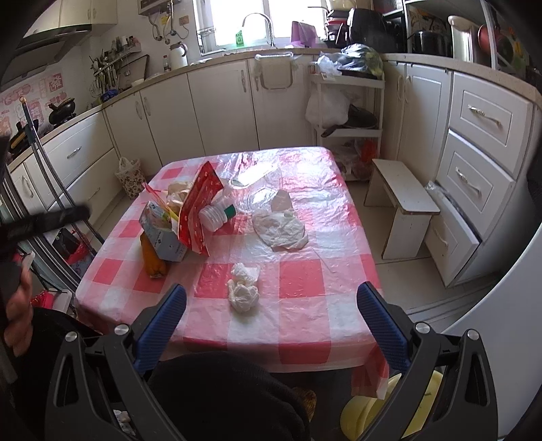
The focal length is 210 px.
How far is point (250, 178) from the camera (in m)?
0.34
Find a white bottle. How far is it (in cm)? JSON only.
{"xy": [215, 217], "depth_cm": 30.2}
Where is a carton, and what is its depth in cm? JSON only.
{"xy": [163, 234], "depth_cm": 25.8}
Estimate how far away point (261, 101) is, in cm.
104.1
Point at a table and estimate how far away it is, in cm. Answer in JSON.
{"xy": [305, 326], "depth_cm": 20.1}
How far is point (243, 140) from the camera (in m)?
1.23
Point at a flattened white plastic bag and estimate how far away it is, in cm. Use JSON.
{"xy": [281, 232], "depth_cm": 30.4}
